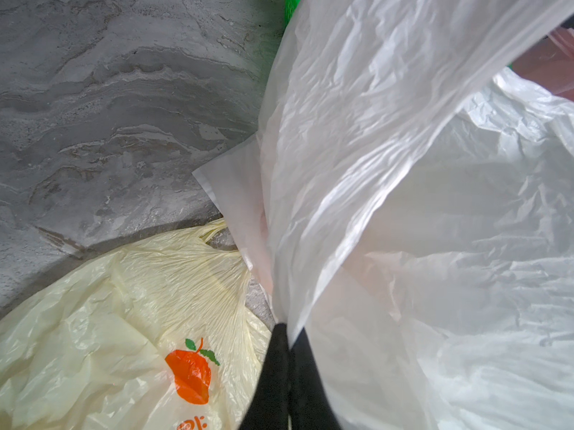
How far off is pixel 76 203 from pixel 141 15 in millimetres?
242

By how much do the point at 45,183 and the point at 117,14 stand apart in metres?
0.22

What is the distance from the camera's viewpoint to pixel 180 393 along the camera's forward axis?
0.769 ft

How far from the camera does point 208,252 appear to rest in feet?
0.91

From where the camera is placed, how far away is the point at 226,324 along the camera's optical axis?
266 millimetres

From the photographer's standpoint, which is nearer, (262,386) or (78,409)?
(262,386)

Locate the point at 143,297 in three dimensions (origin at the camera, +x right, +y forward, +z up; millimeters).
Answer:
(-139, 241, -75)

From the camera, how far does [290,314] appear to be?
0.305 ft

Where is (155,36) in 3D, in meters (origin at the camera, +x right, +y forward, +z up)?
(-0.172, 0.311, 0.220)

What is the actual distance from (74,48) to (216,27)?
0.573 ft

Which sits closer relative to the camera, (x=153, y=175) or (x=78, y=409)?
(x=78, y=409)

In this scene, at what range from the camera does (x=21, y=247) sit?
239 mm

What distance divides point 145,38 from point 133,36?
14 millimetres

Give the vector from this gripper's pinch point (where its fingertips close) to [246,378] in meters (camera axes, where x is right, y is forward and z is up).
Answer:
(-0.044, 0.161, -0.112)

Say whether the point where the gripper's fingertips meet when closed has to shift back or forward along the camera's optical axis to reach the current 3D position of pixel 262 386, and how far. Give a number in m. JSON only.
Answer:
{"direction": "back", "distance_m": 0.030}

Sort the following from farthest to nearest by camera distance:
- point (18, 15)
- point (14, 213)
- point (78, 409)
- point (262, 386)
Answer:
point (18, 15) → point (14, 213) → point (78, 409) → point (262, 386)

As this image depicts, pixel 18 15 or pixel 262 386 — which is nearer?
pixel 262 386

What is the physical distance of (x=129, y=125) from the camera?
11.17 inches

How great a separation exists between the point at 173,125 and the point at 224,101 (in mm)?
73

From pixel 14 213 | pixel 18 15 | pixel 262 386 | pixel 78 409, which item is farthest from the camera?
pixel 18 15

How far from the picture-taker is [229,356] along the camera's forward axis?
258 millimetres

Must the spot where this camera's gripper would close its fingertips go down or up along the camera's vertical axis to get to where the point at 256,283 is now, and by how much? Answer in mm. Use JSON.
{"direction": "down", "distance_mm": 29}

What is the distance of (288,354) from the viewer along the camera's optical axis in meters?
0.08

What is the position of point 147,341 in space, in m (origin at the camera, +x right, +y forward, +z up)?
(-0.130, 0.234, -0.110)

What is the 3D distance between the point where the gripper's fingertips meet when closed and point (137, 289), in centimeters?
20.7

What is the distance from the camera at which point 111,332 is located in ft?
0.74

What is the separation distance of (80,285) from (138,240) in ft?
0.19
